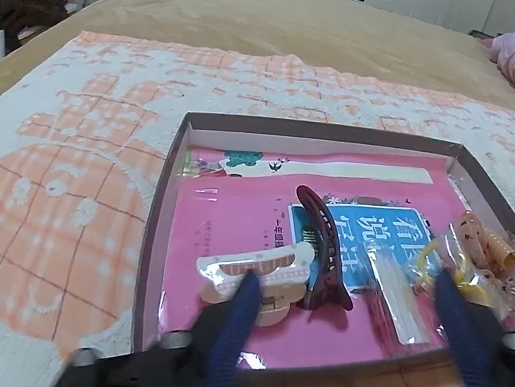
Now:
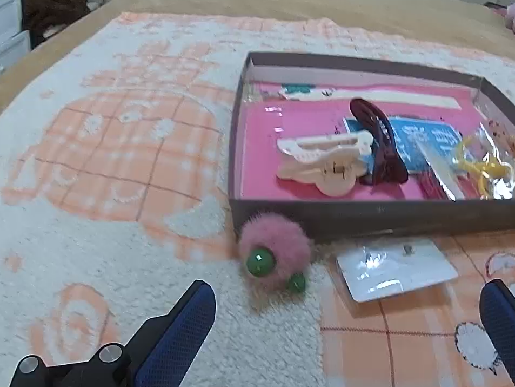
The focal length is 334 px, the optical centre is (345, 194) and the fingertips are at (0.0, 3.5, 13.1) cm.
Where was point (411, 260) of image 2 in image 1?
out of view
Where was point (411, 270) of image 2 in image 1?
out of view
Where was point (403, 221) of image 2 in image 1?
[339, 372]
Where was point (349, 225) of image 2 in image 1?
[272, 383]
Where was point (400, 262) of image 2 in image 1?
out of view
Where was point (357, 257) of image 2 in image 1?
out of view
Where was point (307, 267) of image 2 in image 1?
out of view
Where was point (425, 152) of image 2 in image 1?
[377, 271]
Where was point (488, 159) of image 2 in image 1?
[455, 275]
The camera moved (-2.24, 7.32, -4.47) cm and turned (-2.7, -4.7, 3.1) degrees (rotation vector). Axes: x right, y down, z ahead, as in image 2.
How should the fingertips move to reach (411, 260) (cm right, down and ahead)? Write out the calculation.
Match in image 1: out of view, so can't triangulate
Depth by eye ≈ 19.4 cm
Right of the camera ≈ 3.9 cm
Down from the camera ≈ 4.0 cm
From the fingertips = (right, down, depth) − fingertips = (3.9, 4.0, 19.4) − (0.0, 3.5, 13.1) = (3.9, 0.5, 6.3) cm
Would the fingertips close on that exact spot? no
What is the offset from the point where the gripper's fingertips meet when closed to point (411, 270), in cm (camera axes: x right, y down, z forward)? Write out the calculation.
Match in image 1: out of view, so can't triangulate
Depth by eye ≈ 18.7 cm
Right of the camera ≈ 3.8 cm
Down from the camera ≈ 4.4 cm
From the fingertips = (right, down, depth) − fingertips = (3.8, 4.4, 18.7) − (0.0, 3.5, 13.1) = (3.8, 0.9, 5.6) cm
Would the fingertips close on that exact spot? no
